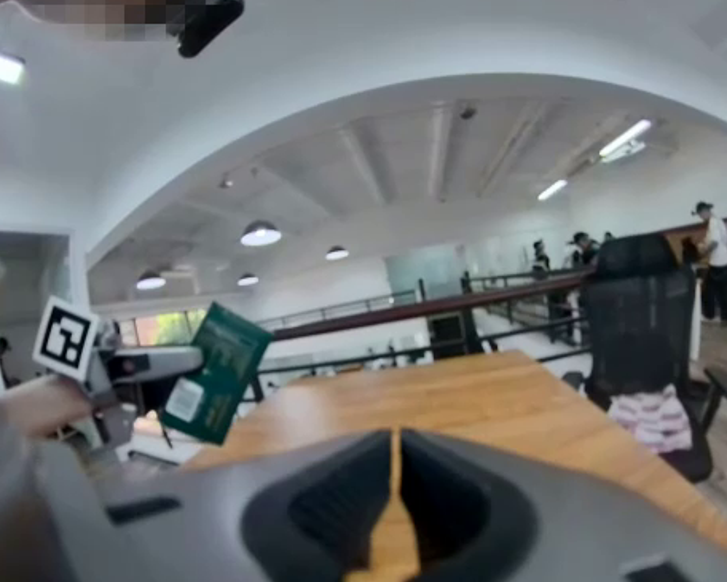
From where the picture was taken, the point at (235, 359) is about 26 centimetres away.
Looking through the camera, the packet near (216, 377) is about 25 centimetres away.
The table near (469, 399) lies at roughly 54 centimetres from the camera.
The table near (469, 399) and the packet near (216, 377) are 56 centimetres apart.
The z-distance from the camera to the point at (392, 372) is 88 centimetres.
